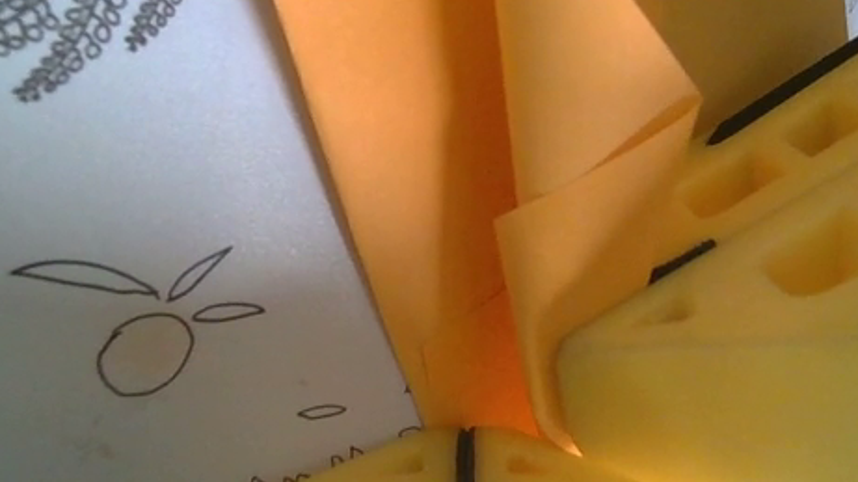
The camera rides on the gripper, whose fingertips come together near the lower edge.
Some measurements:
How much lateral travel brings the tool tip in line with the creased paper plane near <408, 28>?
Left 0.6cm.
